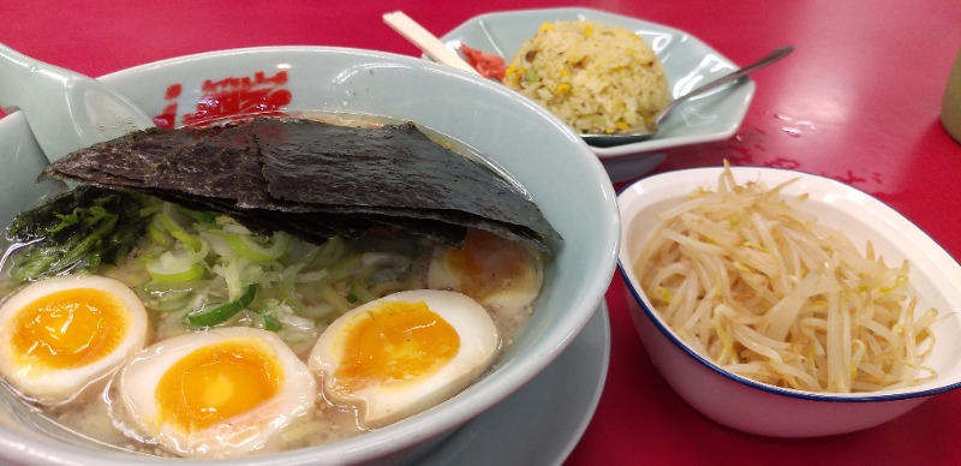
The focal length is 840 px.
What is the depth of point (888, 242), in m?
0.364
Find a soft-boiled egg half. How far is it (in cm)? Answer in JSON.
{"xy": [404, 354], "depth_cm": 27.9}
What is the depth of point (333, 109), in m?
0.357
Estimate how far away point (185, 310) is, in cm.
29.3
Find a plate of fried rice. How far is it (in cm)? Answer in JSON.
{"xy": [612, 77], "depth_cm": 45.9}
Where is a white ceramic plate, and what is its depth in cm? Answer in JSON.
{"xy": [676, 66], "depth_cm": 52.1}
